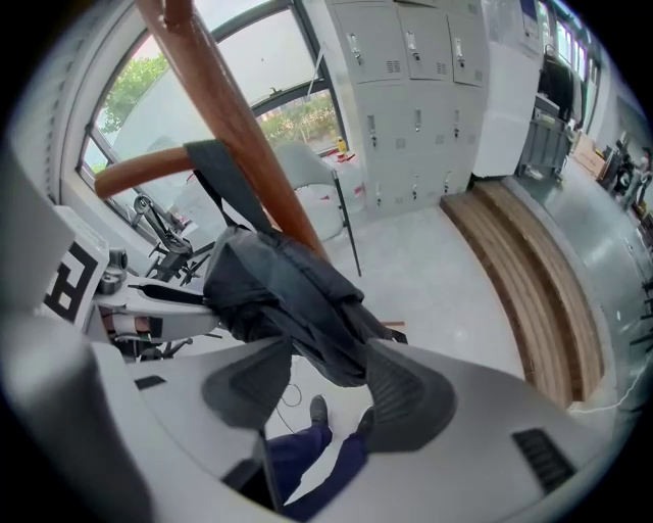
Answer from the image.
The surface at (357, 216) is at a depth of 134.4 cm.
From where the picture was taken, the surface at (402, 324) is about 83.2 cm away.
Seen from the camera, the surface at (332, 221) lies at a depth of 73.4 cm.
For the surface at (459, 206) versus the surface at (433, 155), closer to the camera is the surface at (433, 155).
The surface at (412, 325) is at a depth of 81.6 cm.
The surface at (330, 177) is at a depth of 71.7 cm.
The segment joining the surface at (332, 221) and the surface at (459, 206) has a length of 108.7 cm.
